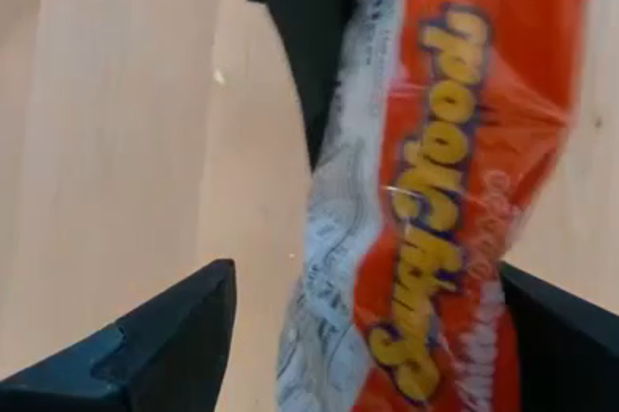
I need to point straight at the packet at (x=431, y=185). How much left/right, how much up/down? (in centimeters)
0.9 right, 2.9 up
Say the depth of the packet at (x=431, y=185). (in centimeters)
7.9
